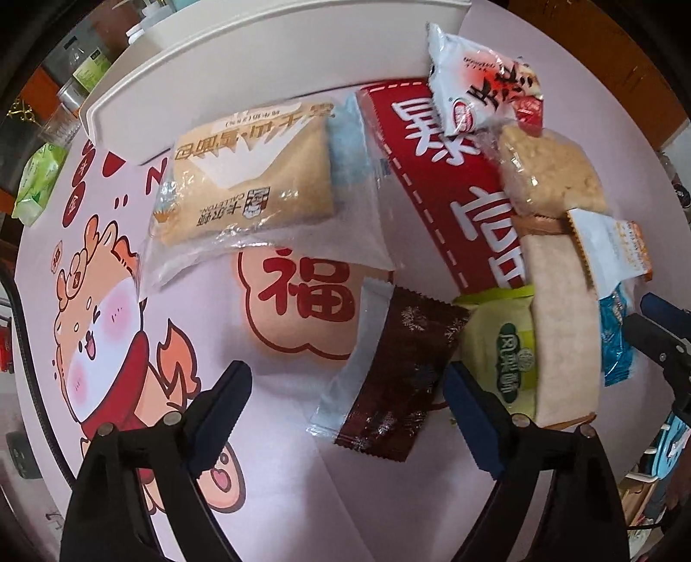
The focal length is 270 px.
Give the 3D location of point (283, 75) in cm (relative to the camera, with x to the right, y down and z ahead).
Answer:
(-4.3, -15.4, 13.8)

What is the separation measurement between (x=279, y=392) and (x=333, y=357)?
0.034 m

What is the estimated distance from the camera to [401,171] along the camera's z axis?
145 millimetres

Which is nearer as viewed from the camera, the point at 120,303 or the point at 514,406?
the point at 514,406

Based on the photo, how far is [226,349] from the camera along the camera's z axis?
0.132 m

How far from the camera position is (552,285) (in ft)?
0.371

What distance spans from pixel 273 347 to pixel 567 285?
0.167 metres

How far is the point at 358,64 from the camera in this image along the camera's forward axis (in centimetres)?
14.1

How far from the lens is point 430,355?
0.111 m

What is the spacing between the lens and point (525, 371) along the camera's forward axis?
0.104 m

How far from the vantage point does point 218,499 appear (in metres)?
0.114

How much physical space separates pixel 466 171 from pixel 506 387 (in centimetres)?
12.8

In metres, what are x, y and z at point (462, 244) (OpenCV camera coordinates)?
(0.065, -0.027, 0.134)

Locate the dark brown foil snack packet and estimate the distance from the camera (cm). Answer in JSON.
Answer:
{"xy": [400, 372], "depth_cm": 11.0}

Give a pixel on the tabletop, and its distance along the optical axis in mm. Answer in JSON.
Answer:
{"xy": [281, 476], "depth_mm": 117}

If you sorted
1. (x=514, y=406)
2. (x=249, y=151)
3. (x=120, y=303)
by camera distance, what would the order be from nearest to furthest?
1. (x=514, y=406)
2. (x=249, y=151)
3. (x=120, y=303)

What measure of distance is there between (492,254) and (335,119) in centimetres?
13.3

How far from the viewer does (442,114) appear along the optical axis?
12.8cm
